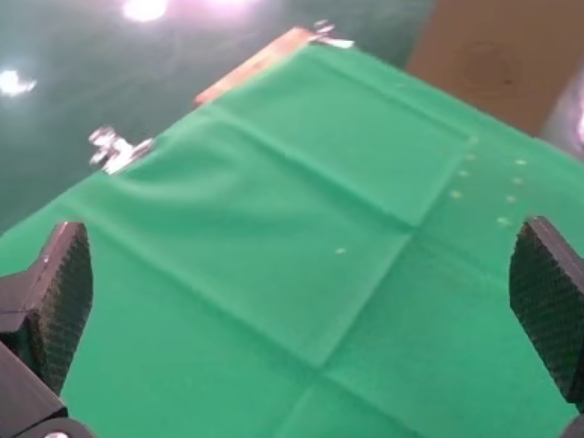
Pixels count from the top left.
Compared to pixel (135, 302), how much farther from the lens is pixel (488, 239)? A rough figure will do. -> 23 cm
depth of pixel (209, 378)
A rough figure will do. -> 61 cm
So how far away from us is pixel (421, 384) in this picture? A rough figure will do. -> 68 cm
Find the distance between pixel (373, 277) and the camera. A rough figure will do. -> 77 cm
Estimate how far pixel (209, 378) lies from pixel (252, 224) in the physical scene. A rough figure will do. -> 22 cm
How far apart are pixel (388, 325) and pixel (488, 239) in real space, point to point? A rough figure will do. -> 24 cm
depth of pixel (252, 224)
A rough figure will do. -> 77 cm
